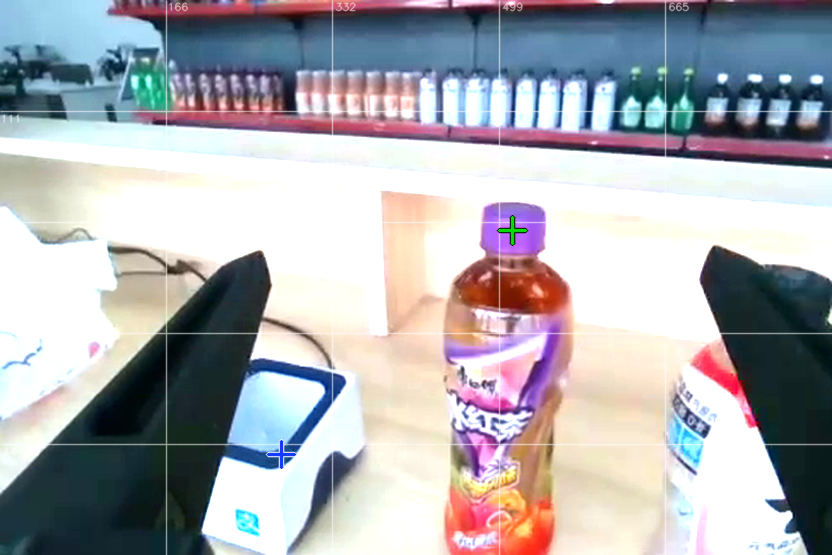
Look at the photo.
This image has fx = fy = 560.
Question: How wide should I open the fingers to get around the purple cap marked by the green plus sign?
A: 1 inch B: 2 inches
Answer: A

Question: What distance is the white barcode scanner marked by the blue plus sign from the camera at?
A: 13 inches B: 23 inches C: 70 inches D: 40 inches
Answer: A

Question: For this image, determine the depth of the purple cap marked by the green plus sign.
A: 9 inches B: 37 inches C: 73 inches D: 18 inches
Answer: A

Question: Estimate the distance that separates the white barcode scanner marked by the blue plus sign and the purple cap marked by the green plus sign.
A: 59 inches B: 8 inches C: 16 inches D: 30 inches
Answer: B

